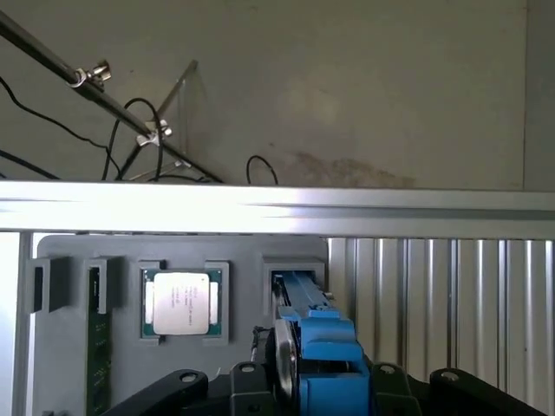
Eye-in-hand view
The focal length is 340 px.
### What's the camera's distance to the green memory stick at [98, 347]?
0.23 metres.

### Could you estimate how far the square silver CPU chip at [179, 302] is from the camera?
0.23 metres.

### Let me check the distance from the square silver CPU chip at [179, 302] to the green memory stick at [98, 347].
0.06 metres.

